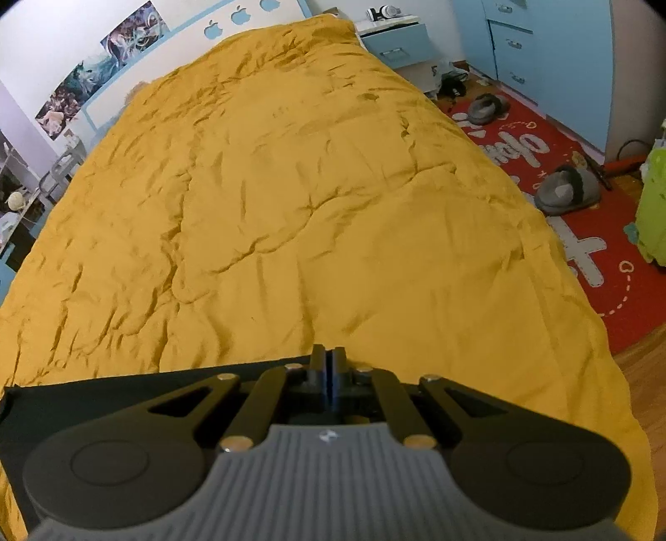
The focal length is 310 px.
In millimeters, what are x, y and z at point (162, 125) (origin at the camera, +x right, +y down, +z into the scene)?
(-658, -606, 987)

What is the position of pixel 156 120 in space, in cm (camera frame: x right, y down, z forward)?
(-74.0, -67.9, 104.7)

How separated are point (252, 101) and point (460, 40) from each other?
159.7 cm

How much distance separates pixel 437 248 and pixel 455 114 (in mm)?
1407

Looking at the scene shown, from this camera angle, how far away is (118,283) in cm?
38.1

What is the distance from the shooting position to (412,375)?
16.5 cm

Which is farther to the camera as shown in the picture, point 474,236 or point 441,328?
point 474,236

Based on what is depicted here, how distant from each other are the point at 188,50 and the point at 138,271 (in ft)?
5.399

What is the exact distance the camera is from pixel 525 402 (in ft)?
0.434

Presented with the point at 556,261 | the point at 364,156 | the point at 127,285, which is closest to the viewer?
the point at 556,261

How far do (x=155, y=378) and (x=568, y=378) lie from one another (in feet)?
0.892

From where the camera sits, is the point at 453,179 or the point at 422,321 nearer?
the point at 422,321

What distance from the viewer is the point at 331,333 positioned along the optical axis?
20.0 centimetres

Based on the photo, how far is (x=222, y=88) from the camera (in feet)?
3.058

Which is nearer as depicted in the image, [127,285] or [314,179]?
[314,179]

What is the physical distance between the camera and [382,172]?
288 mm

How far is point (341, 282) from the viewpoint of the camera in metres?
0.224

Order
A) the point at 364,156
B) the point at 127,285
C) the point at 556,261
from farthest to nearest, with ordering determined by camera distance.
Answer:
the point at 127,285, the point at 364,156, the point at 556,261

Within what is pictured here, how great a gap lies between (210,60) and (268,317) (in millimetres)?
1363

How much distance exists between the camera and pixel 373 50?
44.72 inches

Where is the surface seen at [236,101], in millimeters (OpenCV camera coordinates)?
(-255, -484, 721)

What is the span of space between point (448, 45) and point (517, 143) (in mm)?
959

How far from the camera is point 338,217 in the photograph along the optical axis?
0.267m
